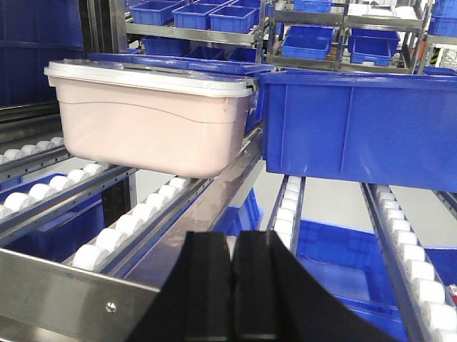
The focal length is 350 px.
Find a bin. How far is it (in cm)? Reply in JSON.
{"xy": [150, 118], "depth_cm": 50.9}
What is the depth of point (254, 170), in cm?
57.2
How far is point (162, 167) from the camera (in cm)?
53.8
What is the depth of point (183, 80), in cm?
46.6
